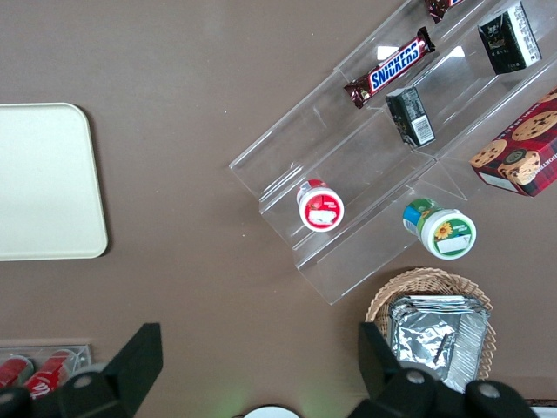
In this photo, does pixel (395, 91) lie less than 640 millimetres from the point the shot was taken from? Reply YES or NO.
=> YES.
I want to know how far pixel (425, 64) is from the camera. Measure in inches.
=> 19.8 inches.
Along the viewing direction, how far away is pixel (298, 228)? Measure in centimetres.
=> 57.0 centimetres.
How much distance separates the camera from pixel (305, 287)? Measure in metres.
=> 0.623 metres.
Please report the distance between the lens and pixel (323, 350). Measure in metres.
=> 0.655 metres.
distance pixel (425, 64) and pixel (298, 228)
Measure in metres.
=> 0.309 metres.
